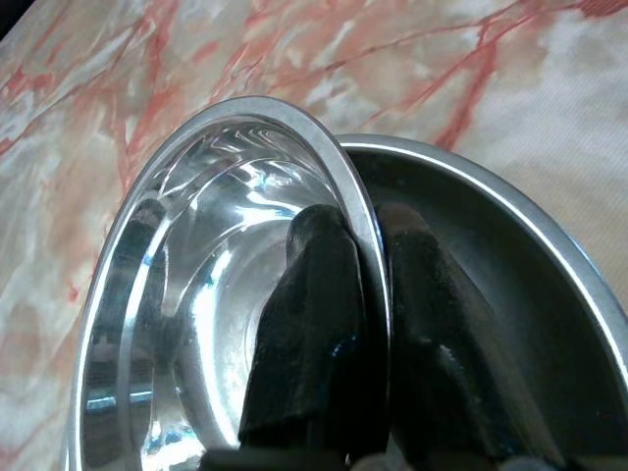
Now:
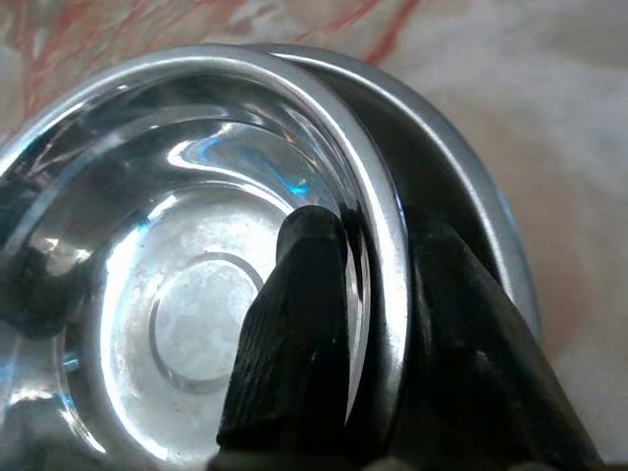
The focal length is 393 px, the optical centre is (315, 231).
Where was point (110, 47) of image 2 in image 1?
hidden
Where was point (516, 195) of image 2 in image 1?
[620, 267]
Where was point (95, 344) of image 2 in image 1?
[211, 418]
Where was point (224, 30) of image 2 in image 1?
hidden
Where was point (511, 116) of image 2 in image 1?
[602, 186]
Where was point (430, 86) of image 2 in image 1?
[512, 160]
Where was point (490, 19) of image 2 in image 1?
[564, 90]
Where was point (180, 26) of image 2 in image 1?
hidden
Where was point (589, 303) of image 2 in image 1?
out of view
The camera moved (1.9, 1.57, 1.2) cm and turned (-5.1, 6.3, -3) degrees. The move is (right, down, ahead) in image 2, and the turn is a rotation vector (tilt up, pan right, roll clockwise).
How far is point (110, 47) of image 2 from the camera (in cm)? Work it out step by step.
Match in image 1: hidden, so can't triangulate
Estimated depth ~ 24.3 cm
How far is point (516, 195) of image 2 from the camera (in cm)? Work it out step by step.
Match in image 1: (620, 267)
Lens distortion: small
With the camera's turn undone = (620, 267) rotated by (5.1, -6.3, 3) degrees = (553, 244)
Parallax in y = 244 - 195 = 49 px
Pixels from centre = 244 - 231 = 13 px
Depth = (focal length * move down - pixels from centre * move ahead) / parallax = (393 * 1.57 - 13 * 1.2) / 49 = (617.01 - 15.6) / 49 = 601.41 / 49 = 12.3 cm
